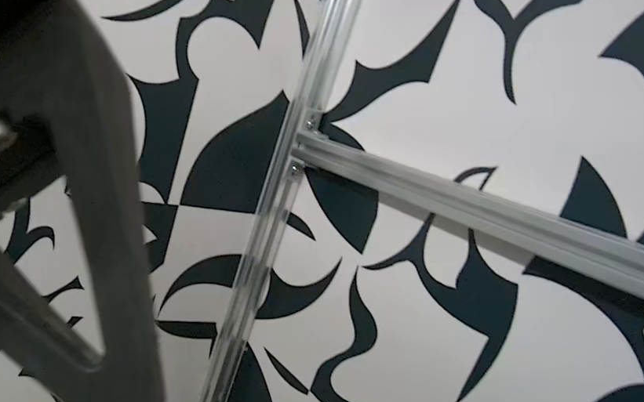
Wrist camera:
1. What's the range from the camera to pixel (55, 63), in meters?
0.092 m
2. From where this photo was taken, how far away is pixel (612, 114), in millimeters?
548 mm
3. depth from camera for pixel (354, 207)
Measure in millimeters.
719 mm
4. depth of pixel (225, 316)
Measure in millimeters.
822 mm
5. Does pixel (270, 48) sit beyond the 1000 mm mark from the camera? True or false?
False
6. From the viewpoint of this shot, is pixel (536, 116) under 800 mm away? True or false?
True
